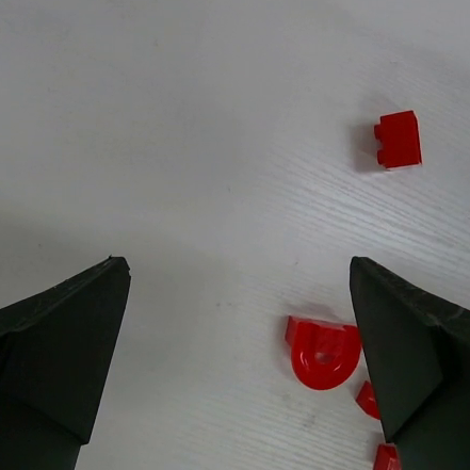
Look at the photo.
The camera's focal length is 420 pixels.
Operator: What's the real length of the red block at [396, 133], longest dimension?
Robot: 3.0cm
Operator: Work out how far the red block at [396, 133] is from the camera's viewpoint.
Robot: 24.2cm
